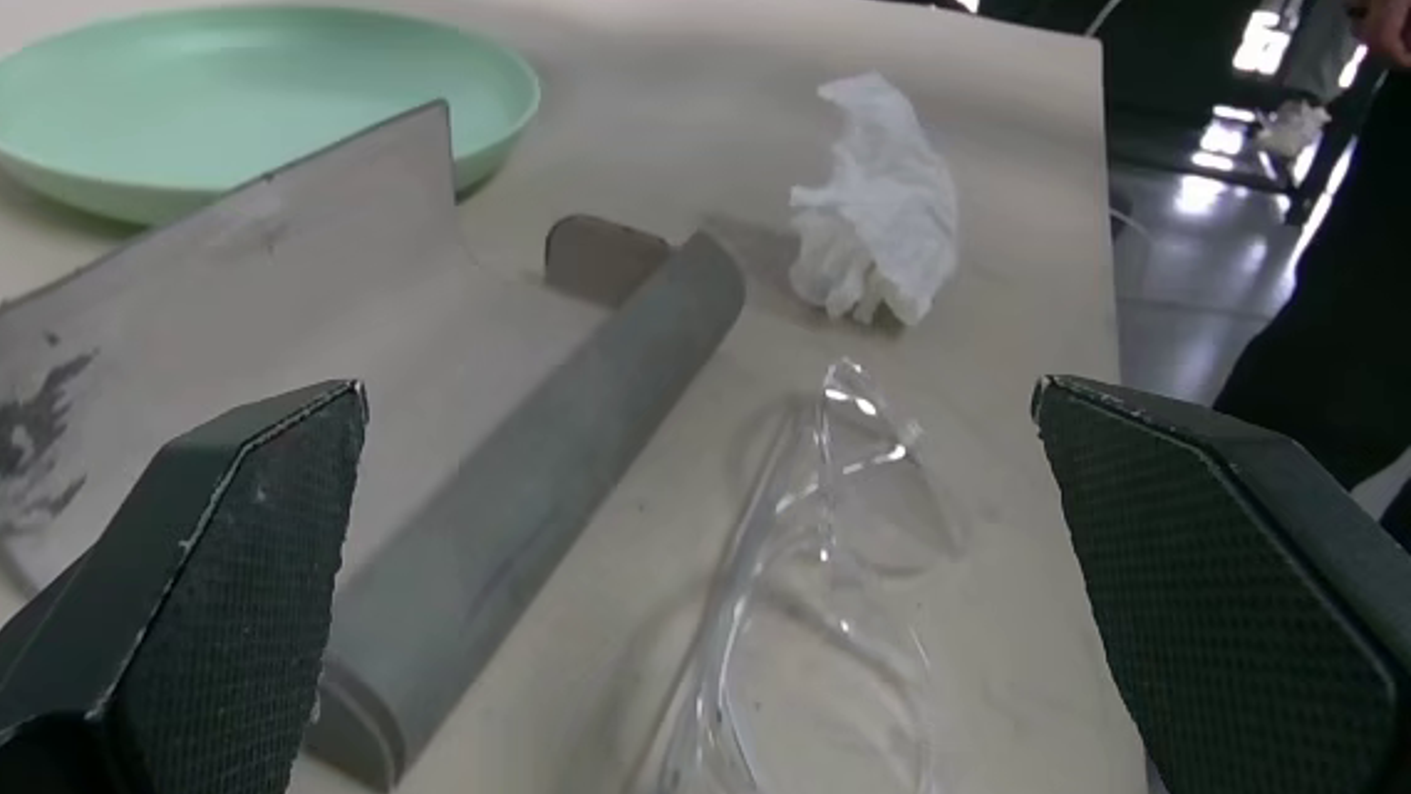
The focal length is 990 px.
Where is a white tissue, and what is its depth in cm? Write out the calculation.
Pixel: (879, 227)
Endpoints: (874, 75), (874, 316)
Apparent size = 316 - 75 = 241 px
True size ≈ 6.9 cm
Depth = focal length · true size / apparent size = 990 · 6.9 / 241 = 28.3 cm
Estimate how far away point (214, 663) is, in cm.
6.6
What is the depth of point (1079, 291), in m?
0.306
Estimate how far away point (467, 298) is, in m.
0.260
